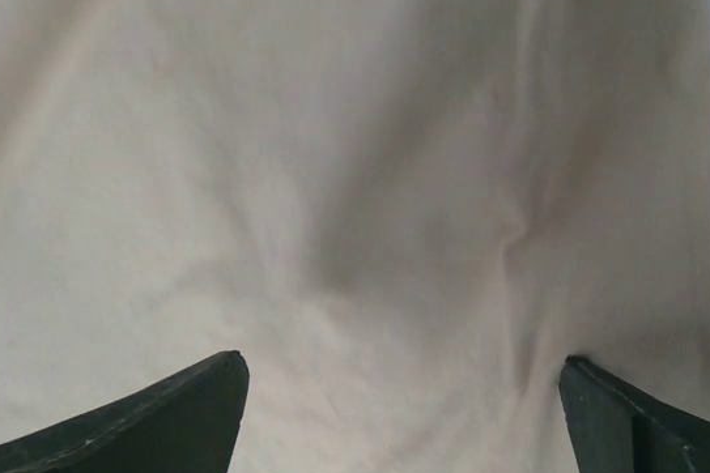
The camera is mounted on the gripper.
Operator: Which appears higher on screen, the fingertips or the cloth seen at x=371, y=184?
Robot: The cloth seen at x=371, y=184 is higher in the frame.
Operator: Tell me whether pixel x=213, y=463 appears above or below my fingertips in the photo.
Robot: In the photo, pixel x=213, y=463 is below the fingertips.
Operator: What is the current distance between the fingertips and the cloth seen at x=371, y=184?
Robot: The gap is 4.8 cm.
